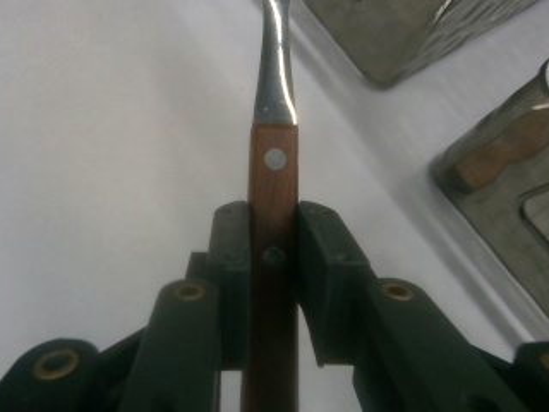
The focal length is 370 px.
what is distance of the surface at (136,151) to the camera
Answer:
18.3 cm
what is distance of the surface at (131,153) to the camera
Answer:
18.3 cm
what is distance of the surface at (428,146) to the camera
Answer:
20.3 cm
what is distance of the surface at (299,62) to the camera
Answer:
20.8 cm
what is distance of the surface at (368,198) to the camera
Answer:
19.1 cm
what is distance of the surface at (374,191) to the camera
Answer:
19.2 cm
